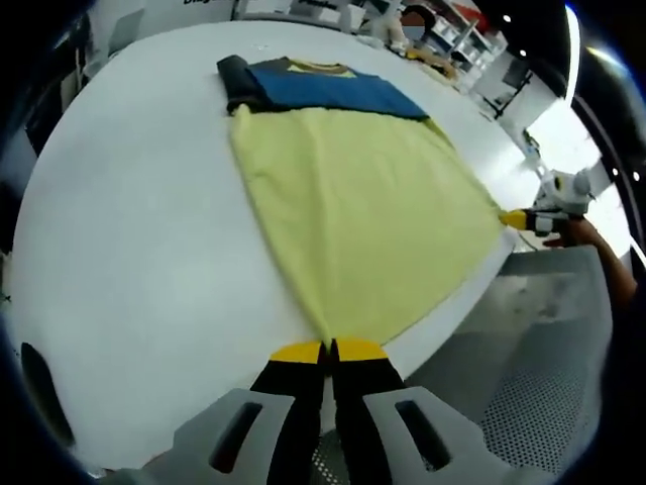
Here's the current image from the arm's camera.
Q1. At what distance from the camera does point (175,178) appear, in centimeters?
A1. 13.5

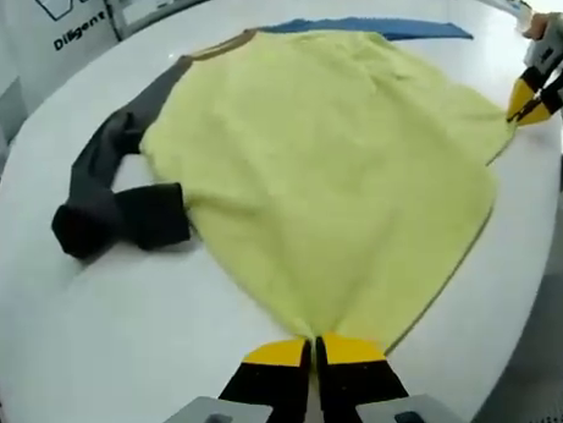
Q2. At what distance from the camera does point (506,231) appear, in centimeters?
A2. 13.3

